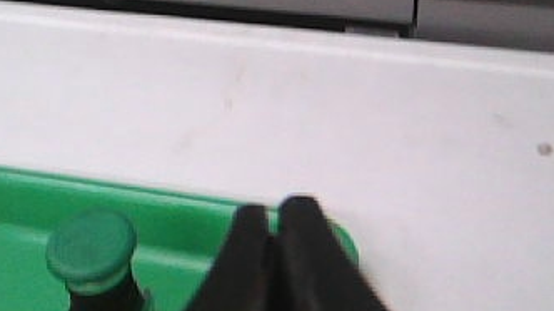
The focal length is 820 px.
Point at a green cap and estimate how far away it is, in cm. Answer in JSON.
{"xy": [90, 249], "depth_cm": 35.2}
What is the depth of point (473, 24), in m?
0.577
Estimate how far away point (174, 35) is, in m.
0.599
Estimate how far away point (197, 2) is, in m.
0.616
